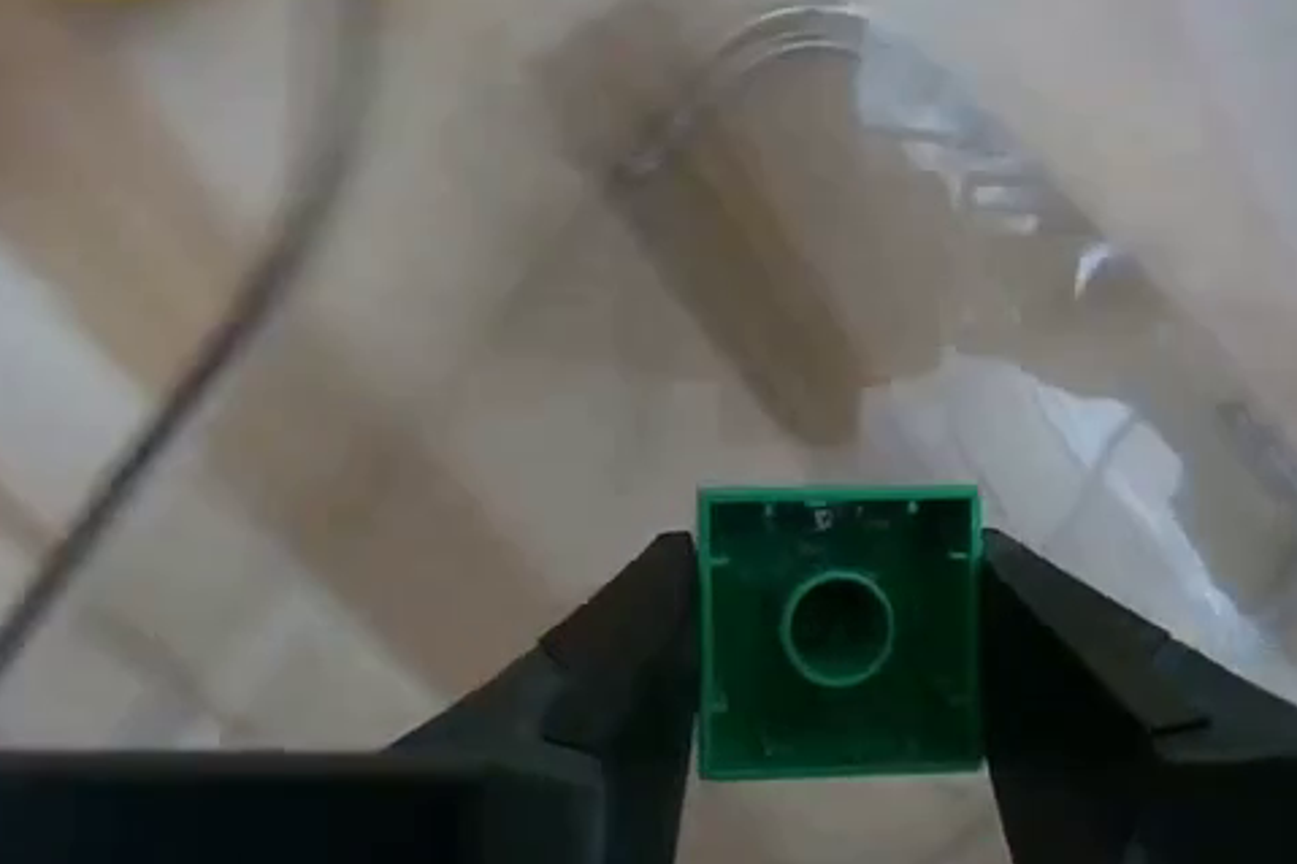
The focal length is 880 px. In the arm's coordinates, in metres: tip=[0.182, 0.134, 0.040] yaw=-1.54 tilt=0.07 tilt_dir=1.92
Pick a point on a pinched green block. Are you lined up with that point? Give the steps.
Pinched green block: pixel (838, 629)
Going straight down, the gripper lands at: (815, 573)
Gap right in the picture ≈ 0.002 m
Gap up in the picture ≈ 0.005 m (measured parallel to the ground, though from here the point appears below the landing spot)
Picture right, in the arm's axes = (cos(yaw), sin(yaw)) = (cos(-1.54), sin(-1.54)) = (0.031, -1.000)
Picture up, in the arm's axes = (-sin(yaw), cos(yaw)) = (1.000, 0.031)
Move = gap right × picture right + gap up × picture up = 0.002 × (0.031, -1.000) + 0.005 × (1.000, 0.031) = (0.005, -0.002) m
Goal = tip + move = (0.182, 0.134) + (0.005, -0.002) = (0.187, 0.132) m
Length of the move = √(0.005² + (-0.002)²) = 0.005 m
Lined up (within 0.02 m)? 0.005 < 0.02, so yes
